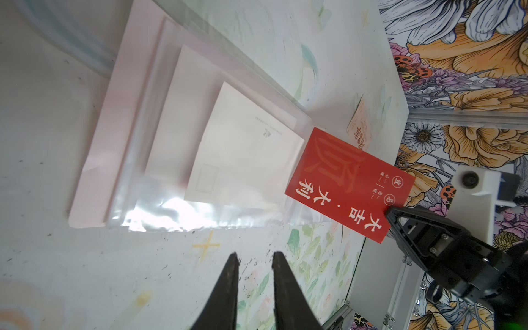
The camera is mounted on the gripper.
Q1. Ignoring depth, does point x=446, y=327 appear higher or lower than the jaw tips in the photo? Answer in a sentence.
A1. Point x=446, y=327 is lower in the photo.

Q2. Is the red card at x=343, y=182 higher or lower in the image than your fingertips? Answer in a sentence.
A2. The red card at x=343, y=182 is higher in the image.

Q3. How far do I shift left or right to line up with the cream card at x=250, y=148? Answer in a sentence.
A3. In the left-right direction, the cream card at x=250, y=148 is displaced from the claw by 8 millimetres to the left.

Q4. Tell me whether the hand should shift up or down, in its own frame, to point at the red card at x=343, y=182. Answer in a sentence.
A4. In the gripper's own frame, pointing straight at the red card at x=343, y=182 requires the gripper to move down.

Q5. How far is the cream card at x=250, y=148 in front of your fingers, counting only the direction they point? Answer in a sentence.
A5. The gripper's remaining advance to be level with the cream card at x=250, y=148 is 112 millimetres.

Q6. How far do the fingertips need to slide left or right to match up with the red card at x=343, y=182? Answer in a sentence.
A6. In the left-right direction, the red card at x=343, y=182 is displaced from the claw by 112 millimetres to the right.

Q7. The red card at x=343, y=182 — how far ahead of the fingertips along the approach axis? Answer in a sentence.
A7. The along-axis distance from the fingertips to the red card at x=343, y=182 works out to 141 millimetres.

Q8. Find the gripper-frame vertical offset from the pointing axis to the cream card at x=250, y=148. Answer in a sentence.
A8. Seen from the wrist camera, the cream card at x=250, y=148 sits off the gripper axis vertically, at 12 millimetres up.

